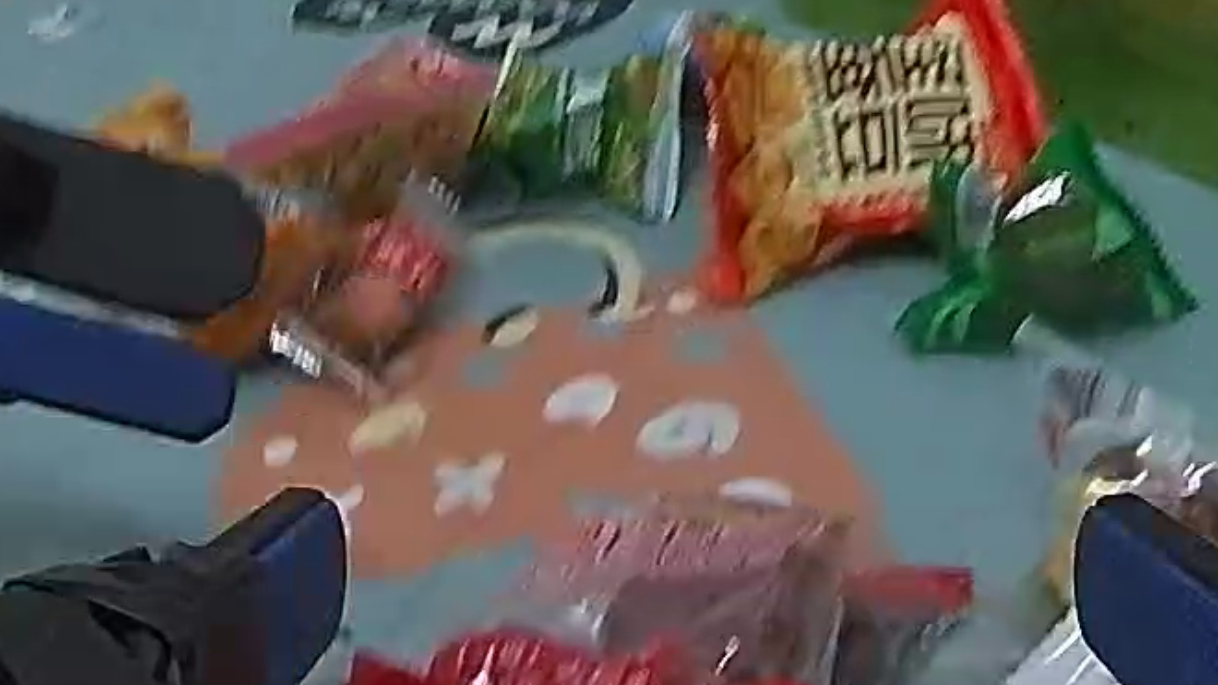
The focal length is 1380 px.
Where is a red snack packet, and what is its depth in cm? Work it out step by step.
Pixel: (825, 141)
Endpoints: (714, 168), (1035, 84)
Span in pixels = √((1035 − 714)² + (168 − 84)²) = 332 px
Physical span ≈ 8.6 cm
Distance from the camera = focal length × physical span ÷ span in pixels = 1380 × 8.6 ÷ 332 = 35.7 cm
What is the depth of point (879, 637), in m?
0.213
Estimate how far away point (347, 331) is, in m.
0.319
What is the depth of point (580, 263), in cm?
35.7
